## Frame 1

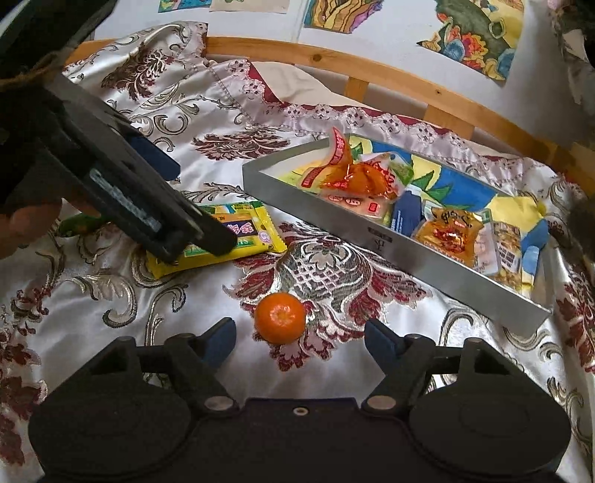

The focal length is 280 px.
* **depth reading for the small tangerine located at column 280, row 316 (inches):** 6.9
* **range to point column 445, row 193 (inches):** 14.7
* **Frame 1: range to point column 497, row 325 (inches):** 8.0
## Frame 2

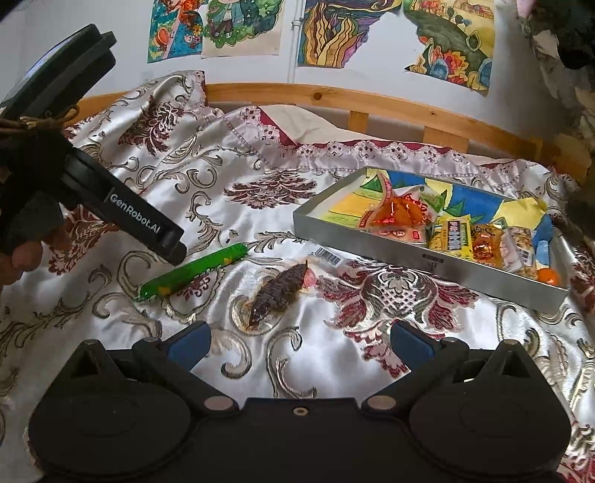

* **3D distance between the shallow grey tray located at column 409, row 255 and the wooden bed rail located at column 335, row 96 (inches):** 20.1
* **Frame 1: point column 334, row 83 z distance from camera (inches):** 21.9
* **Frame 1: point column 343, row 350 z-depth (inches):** 7.0
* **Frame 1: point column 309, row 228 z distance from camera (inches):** 11.0
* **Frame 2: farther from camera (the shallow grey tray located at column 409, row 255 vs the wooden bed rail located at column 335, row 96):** wooden bed rail
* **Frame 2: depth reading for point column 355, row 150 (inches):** 22.2
